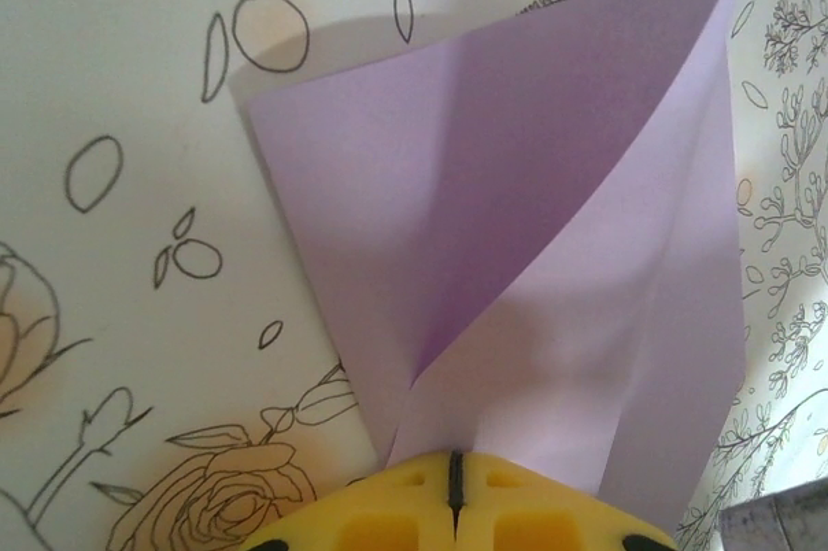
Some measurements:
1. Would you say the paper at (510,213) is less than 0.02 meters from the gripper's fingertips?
no
